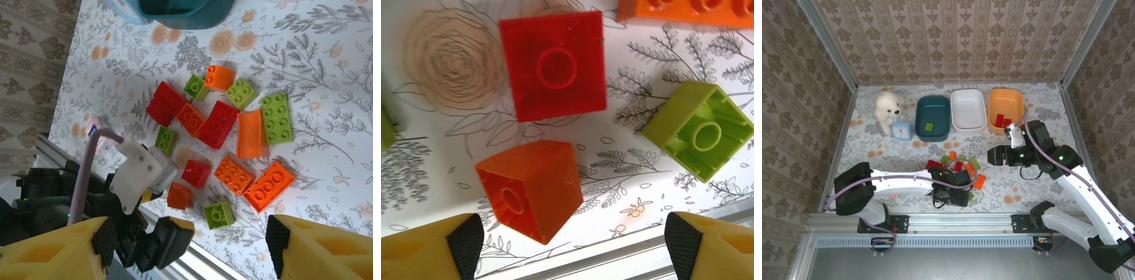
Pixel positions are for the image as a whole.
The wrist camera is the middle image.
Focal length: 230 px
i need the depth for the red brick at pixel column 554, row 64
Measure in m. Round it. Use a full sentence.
In camera coordinates, the red brick at pixel column 554, row 64 has a depth of 0.07 metres.
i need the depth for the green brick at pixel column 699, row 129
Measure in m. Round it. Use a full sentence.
In camera coordinates, the green brick at pixel column 699, row 129 has a depth of 0.09 metres.
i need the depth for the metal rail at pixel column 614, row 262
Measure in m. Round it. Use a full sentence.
In camera coordinates, the metal rail at pixel column 614, row 262 has a depth of 0.14 metres.
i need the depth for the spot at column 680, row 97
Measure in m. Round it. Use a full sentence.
In camera coordinates, the spot at column 680, row 97 has a depth of 0.10 metres.
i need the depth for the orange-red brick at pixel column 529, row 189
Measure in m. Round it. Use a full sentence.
In camera coordinates, the orange-red brick at pixel column 529, row 189 has a depth of 0.08 metres.
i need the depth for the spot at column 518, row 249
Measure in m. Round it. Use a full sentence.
In camera coordinates, the spot at column 518, row 249 has a depth of 0.13 metres.
